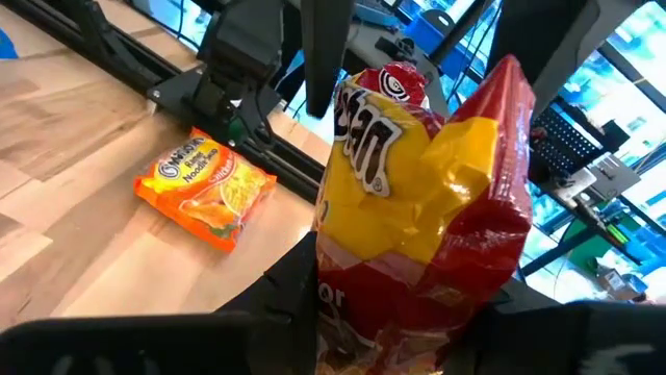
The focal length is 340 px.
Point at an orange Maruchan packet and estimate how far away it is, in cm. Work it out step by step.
Location: (204, 186)
Opposite edges: (161, 157), (248, 214)
Size in the image = √((248 - 161)² + (214 - 157)²) = 104 px
Physical size ≈ 10.3 cm
Distance from the camera = focal length · physical size / size in the image = 340 · 10.3 / 104 = 33.7 cm
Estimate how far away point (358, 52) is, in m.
0.669
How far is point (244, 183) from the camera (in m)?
0.376
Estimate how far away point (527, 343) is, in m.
0.048
